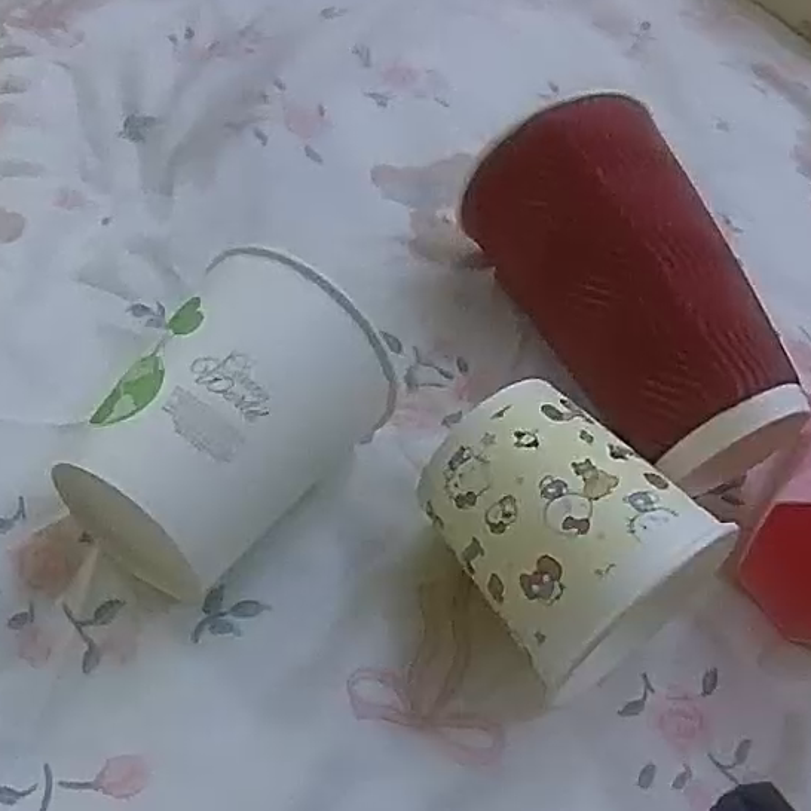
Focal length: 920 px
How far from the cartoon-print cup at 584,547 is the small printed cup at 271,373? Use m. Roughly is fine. They're about 0.09 m apart.
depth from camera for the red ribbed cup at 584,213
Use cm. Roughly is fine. Around 27 cm.
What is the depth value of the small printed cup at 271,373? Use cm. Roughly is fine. Around 23 cm.
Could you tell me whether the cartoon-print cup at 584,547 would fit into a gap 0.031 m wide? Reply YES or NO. NO.
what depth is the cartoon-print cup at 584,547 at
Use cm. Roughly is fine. Depth: 22 cm.
